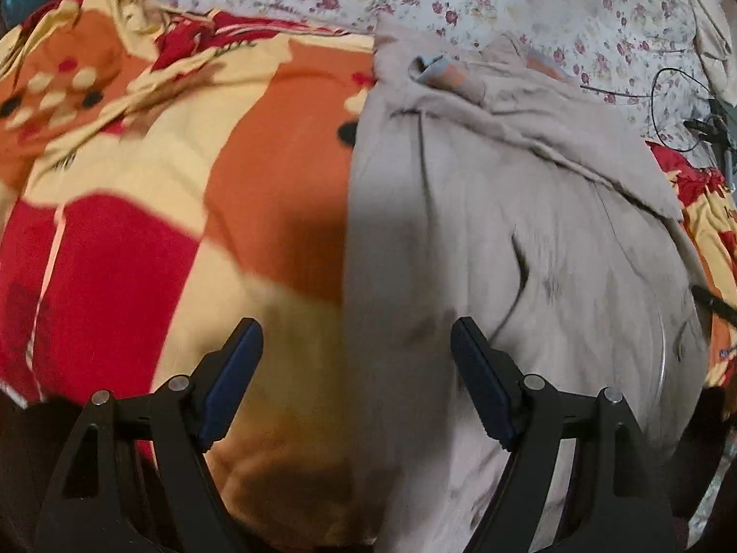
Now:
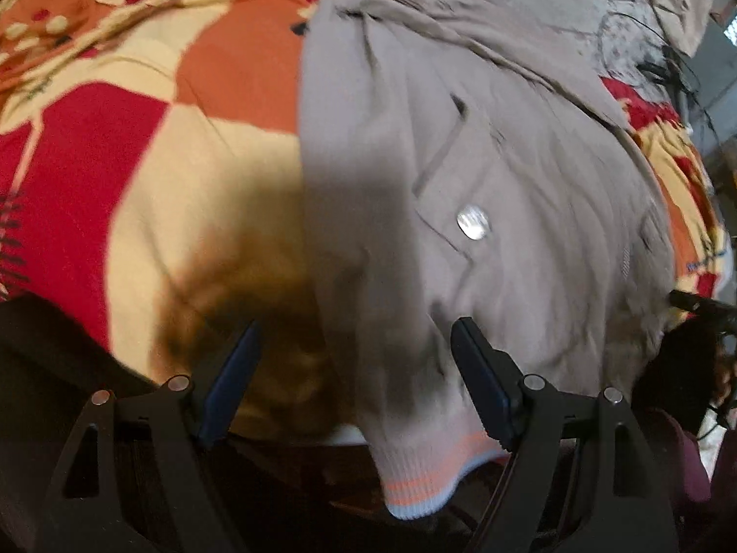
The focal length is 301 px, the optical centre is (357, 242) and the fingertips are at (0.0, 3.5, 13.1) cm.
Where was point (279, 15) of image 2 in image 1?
[323, 105]
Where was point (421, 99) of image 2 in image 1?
[478, 240]
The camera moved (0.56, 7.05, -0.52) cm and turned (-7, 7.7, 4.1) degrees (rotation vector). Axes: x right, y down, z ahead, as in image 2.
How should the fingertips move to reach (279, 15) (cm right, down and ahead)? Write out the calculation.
Same point in image 1: (323, 105)
Lens distortion: too large to triangulate
Depth ≈ 20.2 cm
Right of the camera ≈ -6.8 cm
Down from the camera ≈ -19.8 cm
From the fingertips = (right, down, depth) - fingertips = (-6.8, -19.8, 20.2) - (0.0, 3.5, 13.1) = (-6.8, -23.3, 7.1) cm
Is that point where the fingertips would close? no
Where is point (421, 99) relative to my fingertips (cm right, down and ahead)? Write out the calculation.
Same point in image 1: (478, 240)
Lens distortion: too large to triangulate
Depth ≈ 16.3 cm
Right of the camera ≈ 3.8 cm
Down from the camera ≈ -8.6 cm
From the fingertips = (right, down, depth) - fingertips = (3.8, -8.6, 16.3) - (0.0, 3.5, 13.1) = (3.8, -12.1, 3.2) cm
Is that point where the fingertips would close? no
